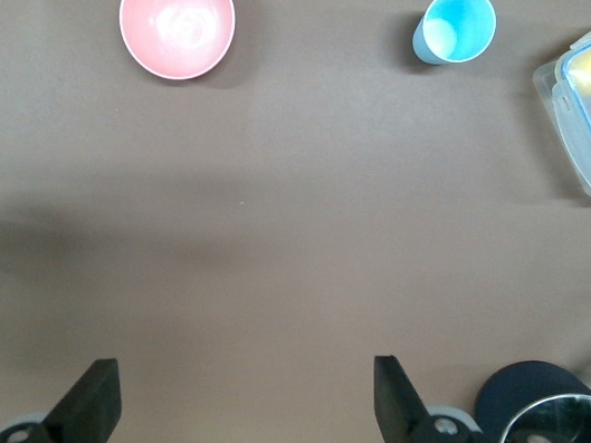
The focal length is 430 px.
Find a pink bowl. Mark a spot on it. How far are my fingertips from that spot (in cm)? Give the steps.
Where the fingertips would meet: at (248, 362), depth ≈ 16.4 cm
Pink bowl: at (177, 16), depth ≈ 52.7 cm
Forward = object depth - fingertip depth = 52.7 - 16.4 = 36.3 cm
Right of the fingertips ≈ -11.2 cm
Down from the fingertips ≈ -29.1 cm
Total distance = sqrt(forward^2 + right^2 + down^2) = sqrt(36.3^2 + (-11.2)^2 + (-29.1)^2) = 47.9 cm
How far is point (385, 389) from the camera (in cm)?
13.1
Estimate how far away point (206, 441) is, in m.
0.644
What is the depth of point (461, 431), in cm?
10.2
